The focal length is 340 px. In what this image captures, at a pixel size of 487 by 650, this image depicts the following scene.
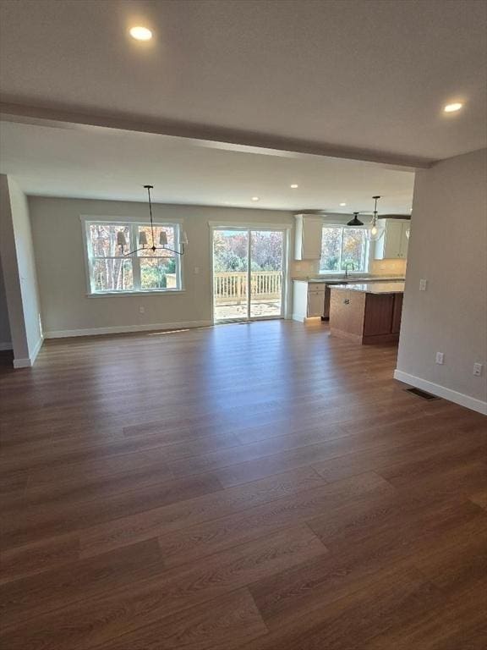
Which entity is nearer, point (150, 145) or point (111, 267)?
point (150, 145)

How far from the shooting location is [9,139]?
2832mm

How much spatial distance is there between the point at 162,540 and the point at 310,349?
159 inches

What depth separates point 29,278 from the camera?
17.0 feet

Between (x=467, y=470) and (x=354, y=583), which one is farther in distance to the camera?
(x=467, y=470)

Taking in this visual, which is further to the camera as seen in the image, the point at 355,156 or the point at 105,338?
the point at 105,338

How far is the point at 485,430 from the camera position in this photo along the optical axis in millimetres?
2992

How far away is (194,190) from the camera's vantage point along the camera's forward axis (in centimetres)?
520

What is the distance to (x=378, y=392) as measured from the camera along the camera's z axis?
12.5 ft

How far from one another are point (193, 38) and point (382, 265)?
27.8 ft

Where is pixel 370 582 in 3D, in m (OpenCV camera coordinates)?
(0.59, 1.19, 1.60)

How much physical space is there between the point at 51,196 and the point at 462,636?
698 centimetres

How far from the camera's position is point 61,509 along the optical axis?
2057 mm

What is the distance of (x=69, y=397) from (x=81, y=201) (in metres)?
3.96

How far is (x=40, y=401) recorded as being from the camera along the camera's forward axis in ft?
11.7

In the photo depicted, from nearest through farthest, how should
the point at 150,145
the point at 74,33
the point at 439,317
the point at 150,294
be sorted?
the point at 74,33, the point at 150,145, the point at 439,317, the point at 150,294

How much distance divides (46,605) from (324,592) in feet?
4.00

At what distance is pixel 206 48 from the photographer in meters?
1.57

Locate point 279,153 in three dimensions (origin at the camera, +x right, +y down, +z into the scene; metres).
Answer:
(0.30, -1.42, 2.86)

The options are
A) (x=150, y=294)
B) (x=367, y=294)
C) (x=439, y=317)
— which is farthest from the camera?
(x=150, y=294)

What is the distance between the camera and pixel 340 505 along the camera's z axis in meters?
2.08

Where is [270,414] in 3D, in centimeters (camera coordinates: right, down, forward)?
(26, 85, 327)

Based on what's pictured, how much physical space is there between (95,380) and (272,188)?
350 centimetres
